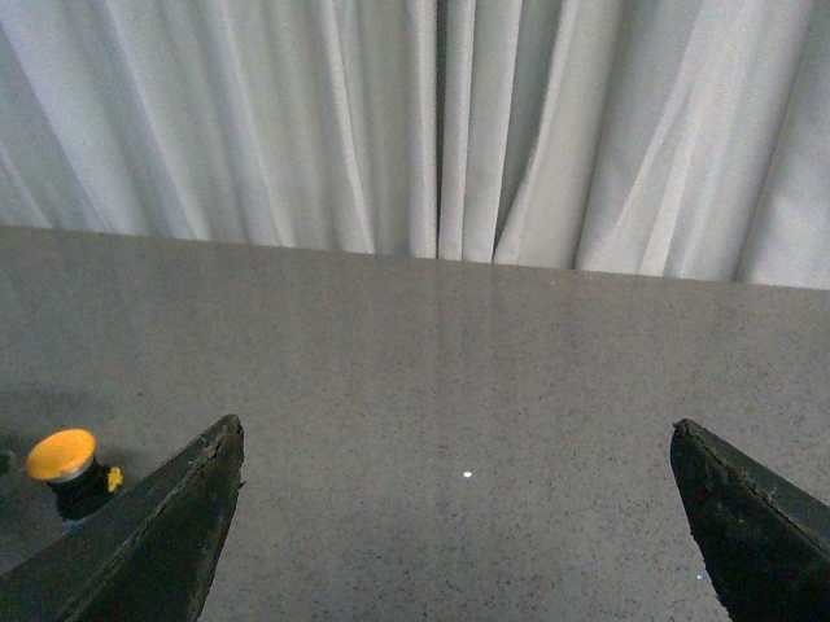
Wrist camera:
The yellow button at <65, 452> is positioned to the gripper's left.
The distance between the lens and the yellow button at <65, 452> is 31.8 centimeters.
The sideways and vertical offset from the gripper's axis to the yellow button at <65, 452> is 22.6 centimeters to the left and 16.3 centimeters down.
